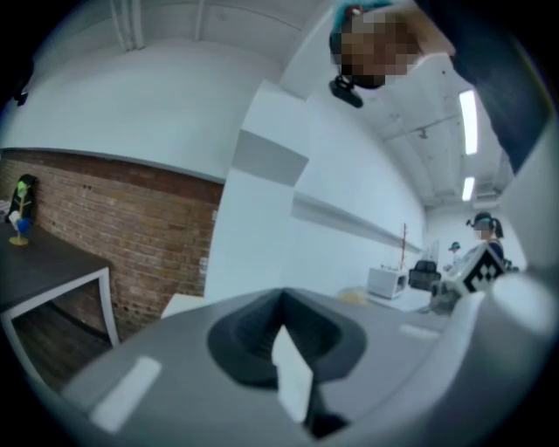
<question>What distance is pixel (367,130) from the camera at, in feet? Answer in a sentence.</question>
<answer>The estimated depth of pixel (367,130) from the camera is 5.0ft.</answer>
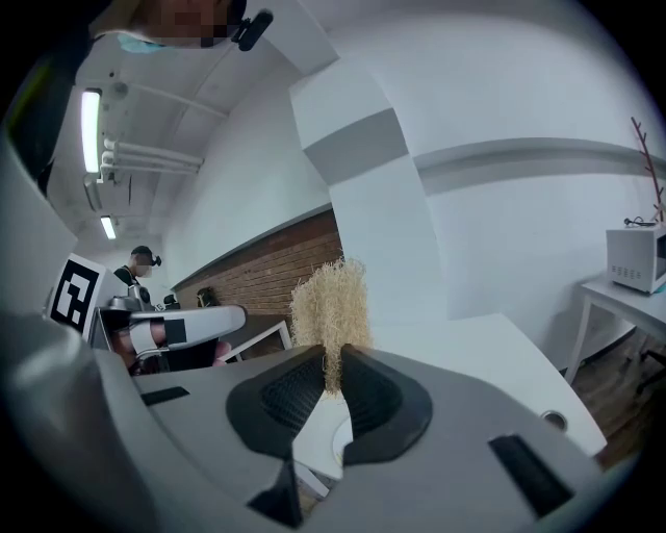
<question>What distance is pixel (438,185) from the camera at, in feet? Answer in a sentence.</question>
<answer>The estimated depth of pixel (438,185) from the camera is 2.0ft.</answer>
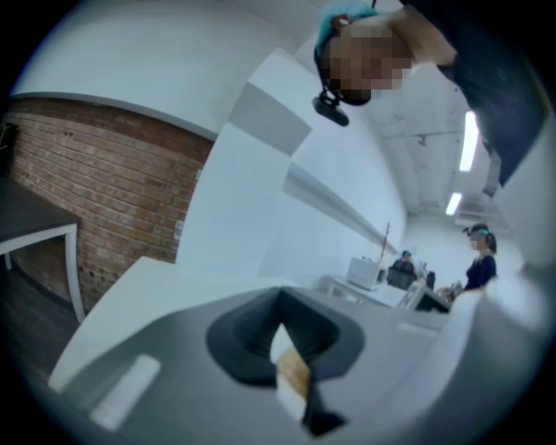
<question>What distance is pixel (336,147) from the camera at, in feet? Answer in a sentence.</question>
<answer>The estimated depth of pixel (336,147) from the camera is 3.3ft.</answer>
